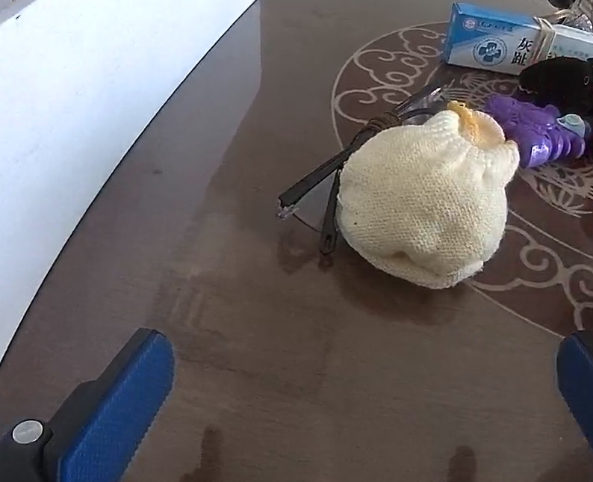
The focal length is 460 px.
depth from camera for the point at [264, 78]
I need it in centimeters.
27.2 cm
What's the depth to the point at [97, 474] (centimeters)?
7.5 cm
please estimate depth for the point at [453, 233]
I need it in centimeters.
14.9 cm
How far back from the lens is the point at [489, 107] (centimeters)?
23.1 cm
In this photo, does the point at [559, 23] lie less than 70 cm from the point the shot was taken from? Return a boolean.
true
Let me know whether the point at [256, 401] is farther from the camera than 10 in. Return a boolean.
false
